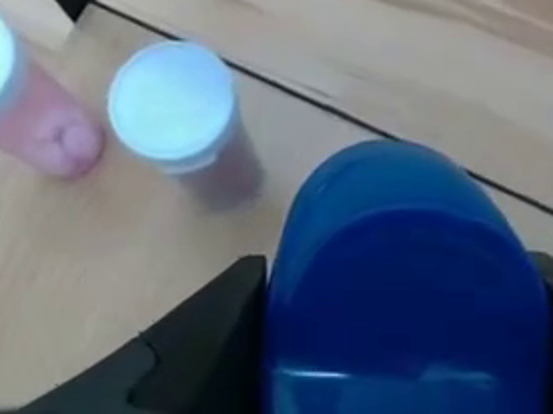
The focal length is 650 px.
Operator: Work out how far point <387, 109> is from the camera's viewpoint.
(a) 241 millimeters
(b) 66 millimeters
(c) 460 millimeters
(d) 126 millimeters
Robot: a
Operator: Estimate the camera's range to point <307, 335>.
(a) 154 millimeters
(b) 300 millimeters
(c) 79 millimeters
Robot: c
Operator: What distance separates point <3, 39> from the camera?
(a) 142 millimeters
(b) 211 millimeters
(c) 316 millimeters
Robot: a
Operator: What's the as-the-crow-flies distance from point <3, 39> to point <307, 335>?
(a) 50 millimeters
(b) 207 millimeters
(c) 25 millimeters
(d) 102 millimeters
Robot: d
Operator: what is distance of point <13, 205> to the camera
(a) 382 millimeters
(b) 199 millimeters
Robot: b
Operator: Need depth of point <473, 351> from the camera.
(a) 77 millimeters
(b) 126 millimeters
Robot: a
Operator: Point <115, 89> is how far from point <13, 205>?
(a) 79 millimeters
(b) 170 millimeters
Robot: a
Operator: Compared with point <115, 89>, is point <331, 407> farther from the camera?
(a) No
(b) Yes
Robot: a
